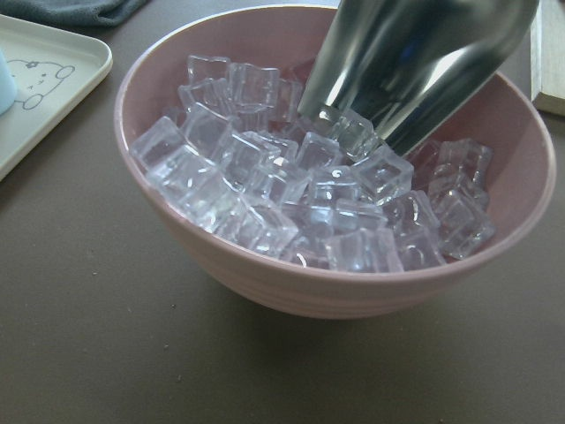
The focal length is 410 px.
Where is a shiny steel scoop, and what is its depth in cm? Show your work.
Pixel: (403, 62)
Endpoints: (332, 22), (483, 83)
Size in pixels = √((483 − 332)² + (83 − 22)²) = 163 px
Physical size ≈ 8.1 cm
Depth = focal length × physical size / size in pixels = 410 × 8.1 / 163 = 20.4 cm
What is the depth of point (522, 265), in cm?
26.2
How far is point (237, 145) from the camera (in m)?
0.21
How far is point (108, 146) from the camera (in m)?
0.31
